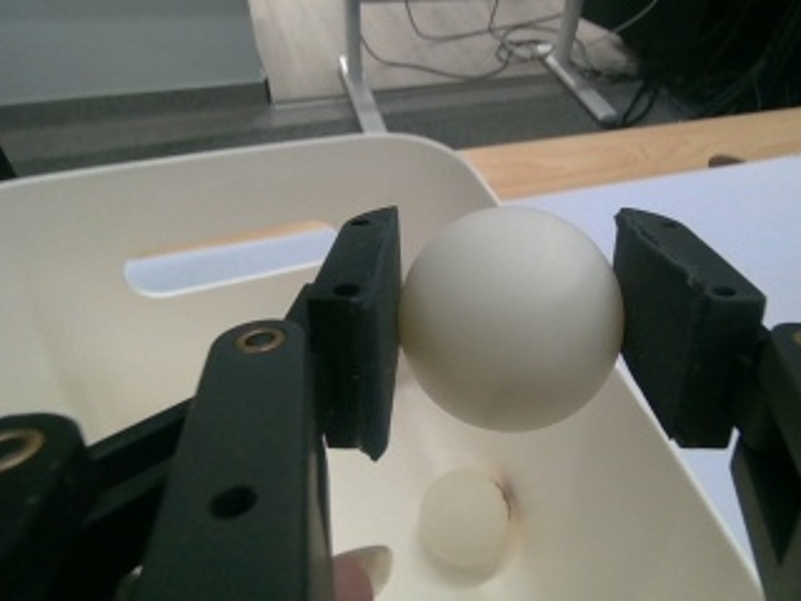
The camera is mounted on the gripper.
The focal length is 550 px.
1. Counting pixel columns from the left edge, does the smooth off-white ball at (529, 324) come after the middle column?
Yes
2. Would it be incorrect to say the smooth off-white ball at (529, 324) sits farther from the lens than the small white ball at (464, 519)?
Yes
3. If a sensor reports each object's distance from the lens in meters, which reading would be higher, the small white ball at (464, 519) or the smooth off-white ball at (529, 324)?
The small white ball
